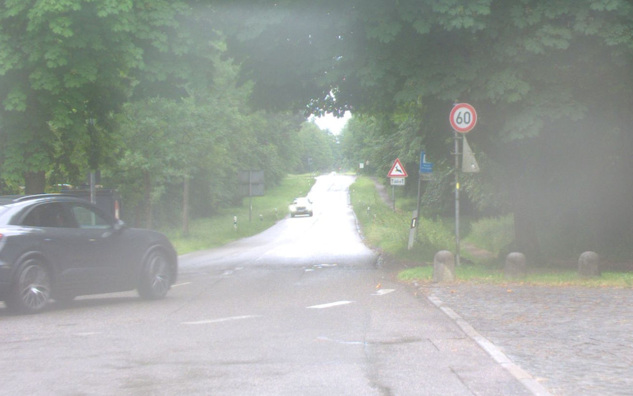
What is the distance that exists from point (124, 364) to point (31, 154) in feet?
73.5

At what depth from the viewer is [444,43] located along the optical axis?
35.6 meters

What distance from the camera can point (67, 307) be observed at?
75.8 ft

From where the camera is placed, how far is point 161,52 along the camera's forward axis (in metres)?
38.3

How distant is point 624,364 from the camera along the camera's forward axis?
14452mm

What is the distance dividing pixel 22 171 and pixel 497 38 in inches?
422

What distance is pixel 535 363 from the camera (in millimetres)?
14514

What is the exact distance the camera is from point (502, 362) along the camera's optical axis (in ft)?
47.8

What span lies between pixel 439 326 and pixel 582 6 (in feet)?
56.0

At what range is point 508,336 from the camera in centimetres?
1742

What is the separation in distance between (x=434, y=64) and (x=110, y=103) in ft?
34.8

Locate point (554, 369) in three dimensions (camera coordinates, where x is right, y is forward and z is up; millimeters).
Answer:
(2024, 13940, -1449)

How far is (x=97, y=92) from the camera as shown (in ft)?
123

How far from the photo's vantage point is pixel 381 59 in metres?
35.9

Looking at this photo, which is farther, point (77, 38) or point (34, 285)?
point (77, 38)

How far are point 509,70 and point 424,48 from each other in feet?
6.11

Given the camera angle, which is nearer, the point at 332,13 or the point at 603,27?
the point at 603,27

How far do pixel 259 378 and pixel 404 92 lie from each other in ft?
82.7

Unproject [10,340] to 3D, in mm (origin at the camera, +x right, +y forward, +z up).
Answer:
(-3303, 17817, -1522)

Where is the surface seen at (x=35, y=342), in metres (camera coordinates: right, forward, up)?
(-2.97, 17.47, -1.53)

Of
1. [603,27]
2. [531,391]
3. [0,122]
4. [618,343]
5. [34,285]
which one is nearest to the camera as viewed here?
[531,391]

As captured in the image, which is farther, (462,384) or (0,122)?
(0,122)

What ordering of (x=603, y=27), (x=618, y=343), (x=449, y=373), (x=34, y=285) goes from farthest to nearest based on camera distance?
(x=603, y=27)
(x=34, y=285)
(x=618, y=343)
(x=449, y=373)
